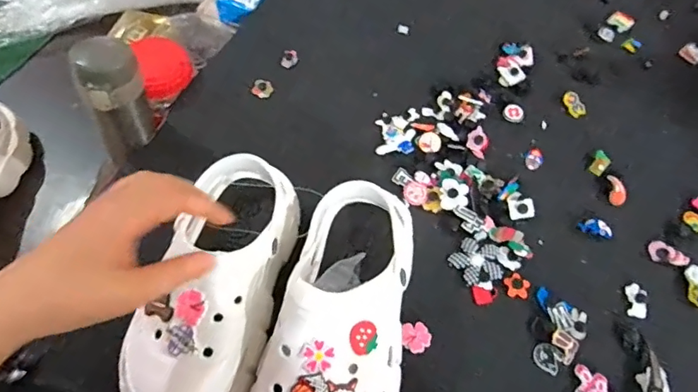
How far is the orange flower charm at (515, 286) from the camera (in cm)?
49.3
